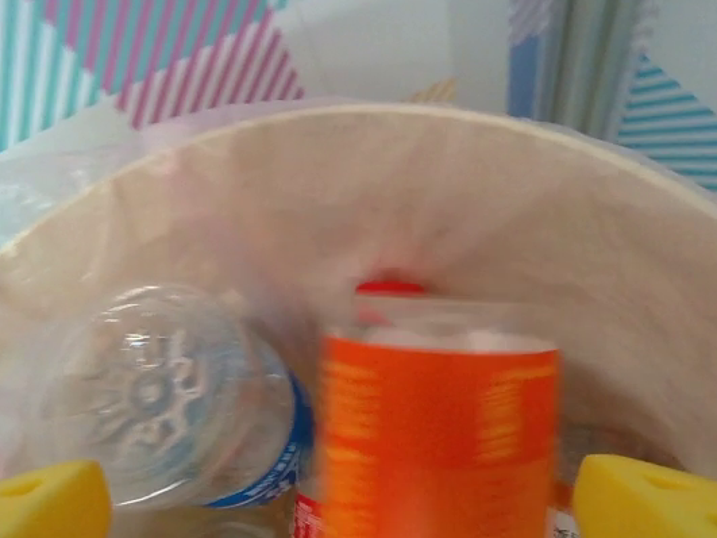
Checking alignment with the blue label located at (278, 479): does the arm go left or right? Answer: left
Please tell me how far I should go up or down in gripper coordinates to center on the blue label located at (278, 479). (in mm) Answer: down by 75
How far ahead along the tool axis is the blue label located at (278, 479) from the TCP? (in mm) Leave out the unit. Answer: 73
